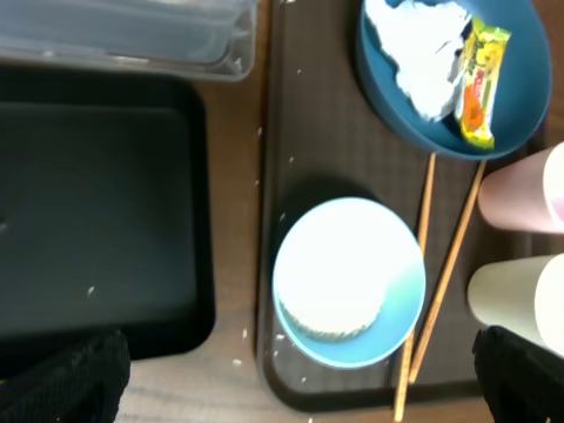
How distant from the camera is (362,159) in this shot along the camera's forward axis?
337 mm

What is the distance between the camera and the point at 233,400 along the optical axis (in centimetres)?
29.0

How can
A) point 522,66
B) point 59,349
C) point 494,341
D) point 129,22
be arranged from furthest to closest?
point 522,66 → point 129,22 → point 59,349 → point 494,341

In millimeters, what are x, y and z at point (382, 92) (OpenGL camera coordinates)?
(82, 98, -308)

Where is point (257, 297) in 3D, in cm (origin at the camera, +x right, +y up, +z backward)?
(-1.9, -6.8, -30.3)

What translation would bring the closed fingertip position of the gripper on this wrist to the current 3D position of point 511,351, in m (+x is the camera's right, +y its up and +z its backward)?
(0.046, 0.004, 0.016)

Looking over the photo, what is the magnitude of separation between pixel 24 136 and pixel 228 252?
16.2cm

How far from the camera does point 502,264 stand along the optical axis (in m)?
0.327

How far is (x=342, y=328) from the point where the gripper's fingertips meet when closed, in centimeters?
22.0

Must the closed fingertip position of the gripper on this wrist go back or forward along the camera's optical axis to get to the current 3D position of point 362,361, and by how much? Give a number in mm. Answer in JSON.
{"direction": "forward", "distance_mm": 174}

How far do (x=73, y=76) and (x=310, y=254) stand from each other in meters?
0.206

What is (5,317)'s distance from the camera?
0.838ft

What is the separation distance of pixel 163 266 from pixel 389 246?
0.173 metres

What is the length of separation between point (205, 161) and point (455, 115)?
0.752 ft

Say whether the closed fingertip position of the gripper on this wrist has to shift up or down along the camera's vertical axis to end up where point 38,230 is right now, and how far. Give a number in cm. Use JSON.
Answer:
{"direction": "up", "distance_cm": 2.1}

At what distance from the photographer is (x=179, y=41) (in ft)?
0.981

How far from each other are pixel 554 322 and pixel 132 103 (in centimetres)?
35.1

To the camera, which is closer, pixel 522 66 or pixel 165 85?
pixel 165 85

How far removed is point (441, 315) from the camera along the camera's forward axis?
34.3 cm

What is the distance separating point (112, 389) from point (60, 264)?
209 mm

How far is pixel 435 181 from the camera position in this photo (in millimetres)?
356

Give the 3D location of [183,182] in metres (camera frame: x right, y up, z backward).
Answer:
(-0.074, 0.022, -0.294)

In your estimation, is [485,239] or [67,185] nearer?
[67,185]

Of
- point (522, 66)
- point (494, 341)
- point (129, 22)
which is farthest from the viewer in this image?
point (522, 66)

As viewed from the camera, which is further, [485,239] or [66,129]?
[485,239]

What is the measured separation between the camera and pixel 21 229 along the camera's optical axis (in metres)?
0.263

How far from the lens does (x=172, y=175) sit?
0.293 m
